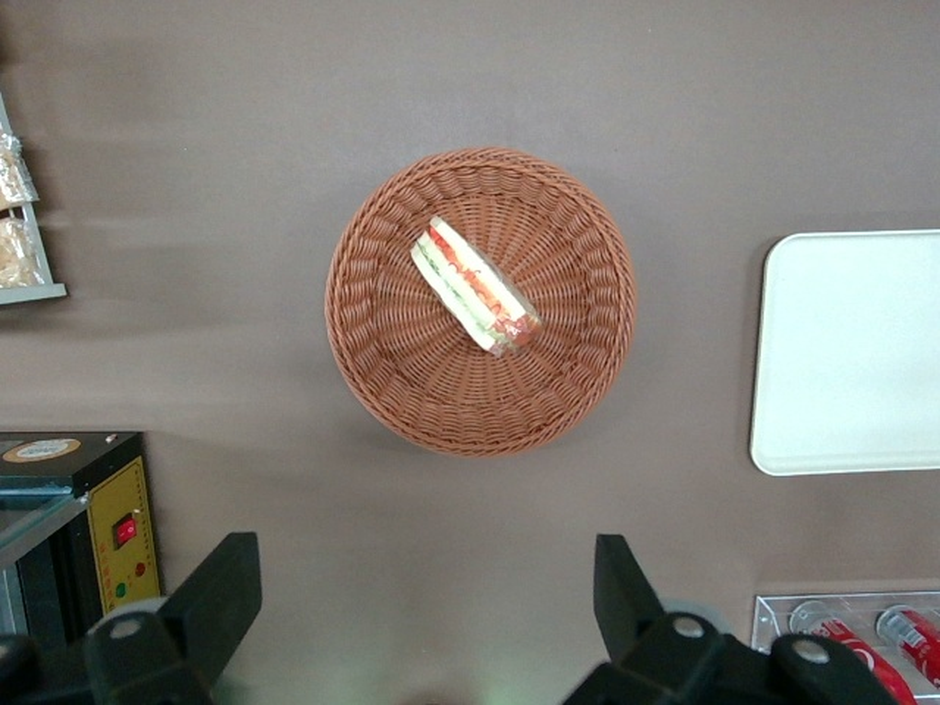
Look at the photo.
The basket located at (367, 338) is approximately 29.2 cm in width.
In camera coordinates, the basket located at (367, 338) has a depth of 57.2 cm.
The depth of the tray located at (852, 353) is 61.3 cm.
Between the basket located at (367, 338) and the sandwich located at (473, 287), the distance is 14.4 cm.
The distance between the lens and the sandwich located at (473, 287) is 48.4 cm.
